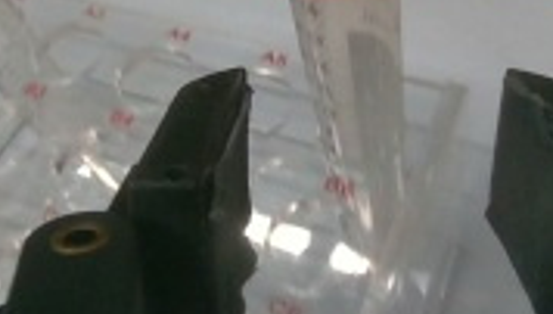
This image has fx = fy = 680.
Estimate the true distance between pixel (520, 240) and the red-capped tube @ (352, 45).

0.037m

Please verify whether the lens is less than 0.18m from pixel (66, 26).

No

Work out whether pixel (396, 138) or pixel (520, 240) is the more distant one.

Pixel (396, 138)

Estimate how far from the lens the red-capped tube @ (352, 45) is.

0.098m

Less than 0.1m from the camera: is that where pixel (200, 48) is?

No

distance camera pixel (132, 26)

0.257m

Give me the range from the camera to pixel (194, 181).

0.074m

